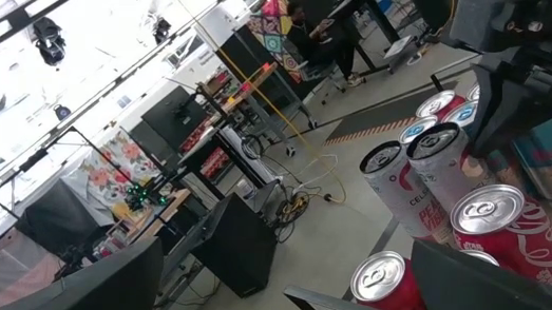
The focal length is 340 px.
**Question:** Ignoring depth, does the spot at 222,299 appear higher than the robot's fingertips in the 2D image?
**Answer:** no

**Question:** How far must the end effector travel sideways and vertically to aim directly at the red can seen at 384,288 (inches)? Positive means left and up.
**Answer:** -3.8, -4.6

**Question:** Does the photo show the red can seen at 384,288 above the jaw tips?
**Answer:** no

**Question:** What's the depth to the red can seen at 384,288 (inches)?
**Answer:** 11.3

